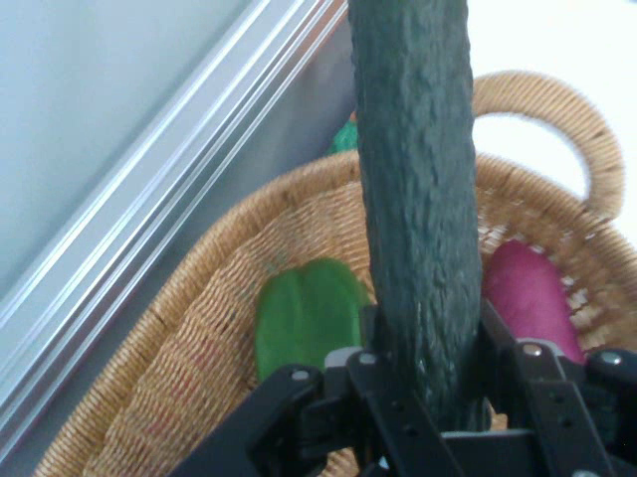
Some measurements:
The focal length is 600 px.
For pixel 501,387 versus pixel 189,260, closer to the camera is pixel 501,387.
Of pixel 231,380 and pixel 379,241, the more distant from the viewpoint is pixel 231,380.
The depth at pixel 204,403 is thirty-five centimetres.
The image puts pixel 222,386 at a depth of thirty-six centimetres.
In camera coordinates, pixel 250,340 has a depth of thirty-six centimetres.
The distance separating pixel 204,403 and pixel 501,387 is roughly twenty-four centimetres.
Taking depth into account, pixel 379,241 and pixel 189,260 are nineteen centimetres apart.
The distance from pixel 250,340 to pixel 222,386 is three centimetres.
